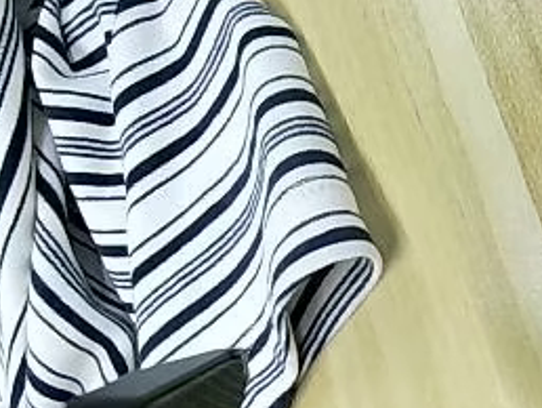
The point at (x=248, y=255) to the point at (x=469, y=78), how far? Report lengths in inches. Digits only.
2.9

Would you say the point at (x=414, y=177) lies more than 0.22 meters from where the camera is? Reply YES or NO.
NO

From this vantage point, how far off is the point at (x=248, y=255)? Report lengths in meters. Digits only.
0.170

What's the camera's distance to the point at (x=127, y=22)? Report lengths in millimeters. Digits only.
201

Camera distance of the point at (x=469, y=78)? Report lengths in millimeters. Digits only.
121

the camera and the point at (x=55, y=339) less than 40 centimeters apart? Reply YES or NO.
YES

